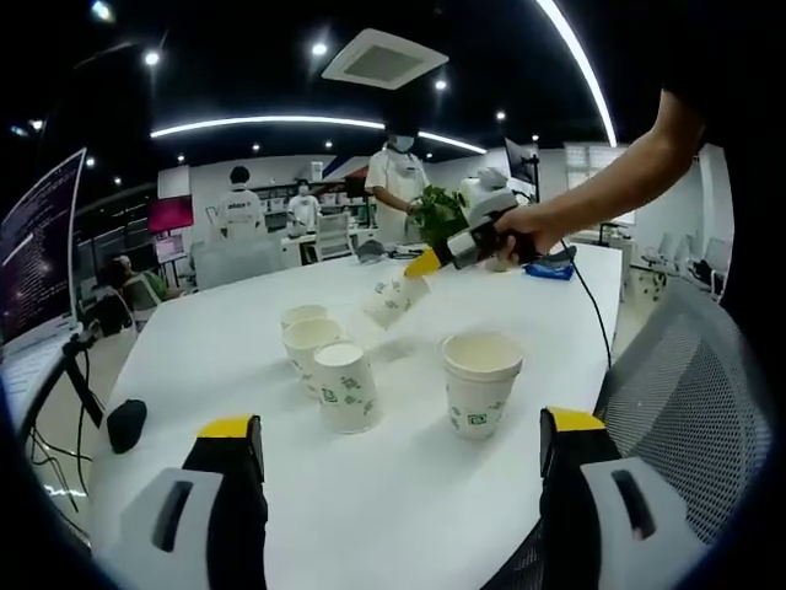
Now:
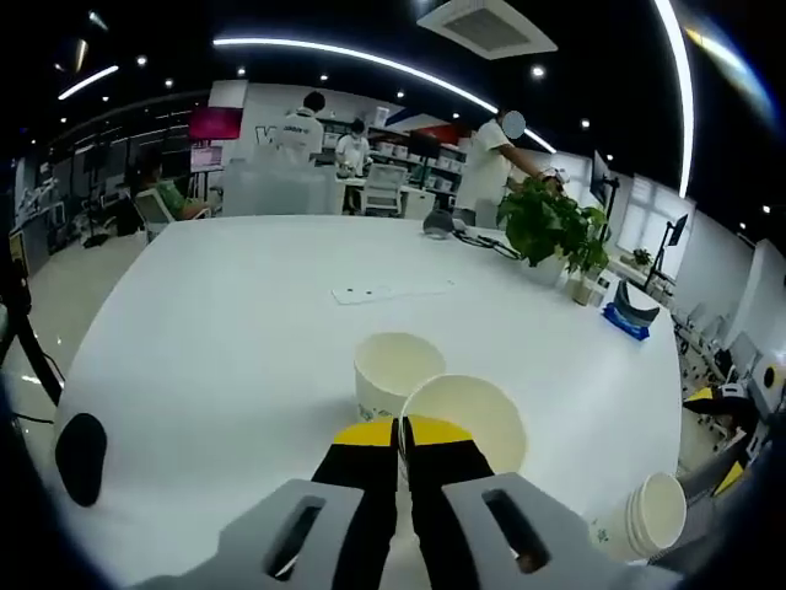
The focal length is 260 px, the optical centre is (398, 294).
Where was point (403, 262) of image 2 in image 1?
[339, 286]
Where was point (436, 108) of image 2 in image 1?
[365, 148]
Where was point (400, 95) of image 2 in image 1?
[329, 145]
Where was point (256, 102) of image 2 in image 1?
[200, 185]
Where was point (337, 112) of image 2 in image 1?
[276, 177]
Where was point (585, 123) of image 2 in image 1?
[500, 115]
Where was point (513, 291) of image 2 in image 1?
[431, 280]
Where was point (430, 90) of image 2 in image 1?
[353, 133]
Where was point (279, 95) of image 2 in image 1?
[220, 173]
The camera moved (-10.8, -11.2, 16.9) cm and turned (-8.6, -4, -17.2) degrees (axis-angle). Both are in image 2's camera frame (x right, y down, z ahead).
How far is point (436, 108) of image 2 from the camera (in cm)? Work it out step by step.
Same point in image 1: (365, 148)
Lens distortion: too large to triangulate
Depth by eye ≈ 473.2 cm
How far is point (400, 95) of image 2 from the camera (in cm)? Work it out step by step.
Same point in image 1: (329, 145)
Lens distortion: too large to triangulate
Depth by eye ≈ 421.0 cm
